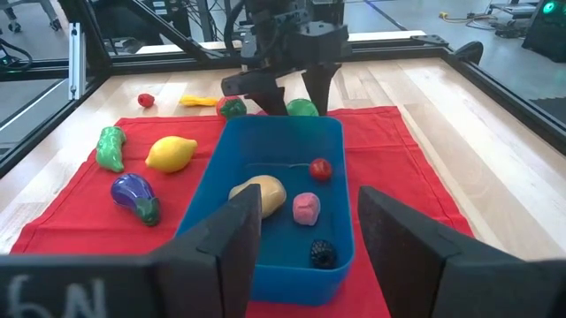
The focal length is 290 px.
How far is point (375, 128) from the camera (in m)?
0.407
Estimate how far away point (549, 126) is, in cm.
36.5
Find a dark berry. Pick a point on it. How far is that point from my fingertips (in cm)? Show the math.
Where the fingertips would meet: at (310, 206), depth ≈ 10.9 cm
Dark berry: at (323, 253), depth ≈ 24.3 cm
Ahead = object depth - fingertip depth = 24.3 - 10.9 = 13.4 cm
Right of the fingertips ≈ 2.4 cm
Down from the fingertips ≈ 6.3 cm
Straight-line distance = √(ahead² + right² + down²) = √(13.4² + 2.4² + 6.3²) = 15.0 cm
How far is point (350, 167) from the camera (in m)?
0.352
